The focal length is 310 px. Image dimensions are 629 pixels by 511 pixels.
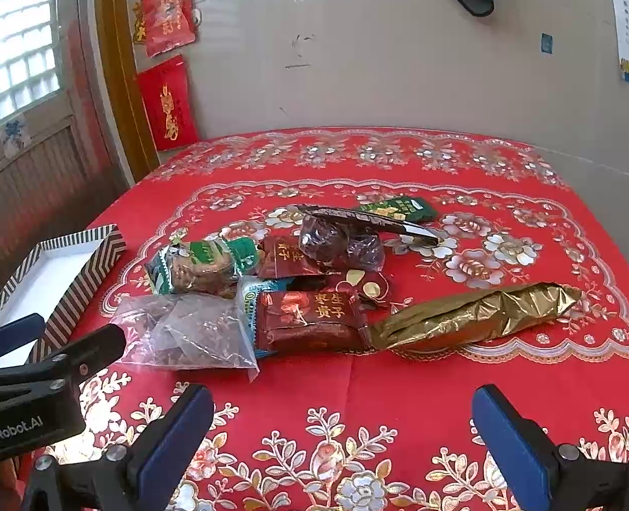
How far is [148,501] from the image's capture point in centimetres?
5.2

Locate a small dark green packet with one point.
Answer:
[396, 210]

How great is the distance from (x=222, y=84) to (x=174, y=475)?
797mm

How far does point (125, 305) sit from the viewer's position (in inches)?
8.23

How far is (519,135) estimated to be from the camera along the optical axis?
22.40 inches

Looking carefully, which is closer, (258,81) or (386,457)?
(386,457)

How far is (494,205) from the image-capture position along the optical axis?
35.0 centimetres

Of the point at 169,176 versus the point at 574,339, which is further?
the point at 169,176

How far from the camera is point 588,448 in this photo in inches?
4.36

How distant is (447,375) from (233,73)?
29.79 inches

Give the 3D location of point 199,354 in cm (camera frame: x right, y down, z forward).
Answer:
(-7.6, 6.2, 18.5)

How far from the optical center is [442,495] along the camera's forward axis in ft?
0.395

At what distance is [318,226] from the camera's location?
0.838 ft

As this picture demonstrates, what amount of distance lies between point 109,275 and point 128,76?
667 mm

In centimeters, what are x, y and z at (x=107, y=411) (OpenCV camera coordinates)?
(-16.8, 11.4, 18.1)

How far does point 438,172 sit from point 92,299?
0.498m

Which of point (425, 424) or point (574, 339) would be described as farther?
point (574, 339)

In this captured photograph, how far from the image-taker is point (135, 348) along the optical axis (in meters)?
0.185

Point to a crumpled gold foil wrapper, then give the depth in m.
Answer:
(482, 315), 0.187 m
